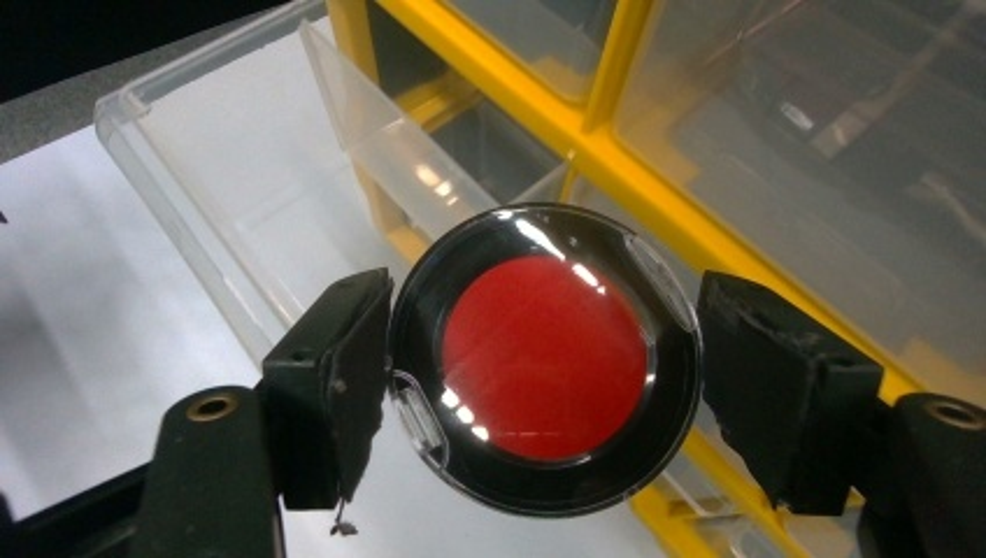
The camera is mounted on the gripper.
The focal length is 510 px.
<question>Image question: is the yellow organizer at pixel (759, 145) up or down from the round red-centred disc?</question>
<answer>up</answer>
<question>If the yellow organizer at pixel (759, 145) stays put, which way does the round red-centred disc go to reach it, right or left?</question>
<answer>right</answer>
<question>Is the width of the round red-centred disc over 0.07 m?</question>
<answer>no</answer>
